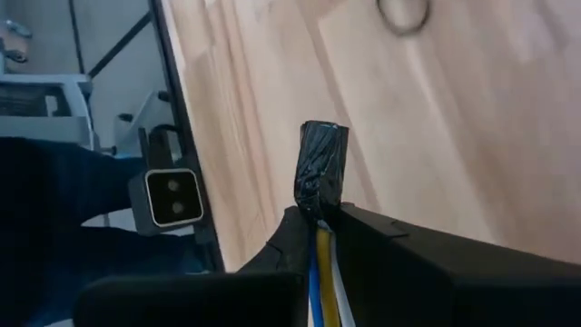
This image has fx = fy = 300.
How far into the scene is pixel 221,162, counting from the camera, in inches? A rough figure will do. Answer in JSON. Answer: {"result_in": 10}
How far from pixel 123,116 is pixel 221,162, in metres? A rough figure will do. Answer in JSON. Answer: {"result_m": 1.88}
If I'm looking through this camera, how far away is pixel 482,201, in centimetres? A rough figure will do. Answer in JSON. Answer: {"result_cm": 15}
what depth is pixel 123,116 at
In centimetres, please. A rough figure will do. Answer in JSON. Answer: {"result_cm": 182}
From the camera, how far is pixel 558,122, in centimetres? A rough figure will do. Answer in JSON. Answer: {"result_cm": 13}
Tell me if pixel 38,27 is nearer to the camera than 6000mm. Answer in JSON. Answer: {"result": true}
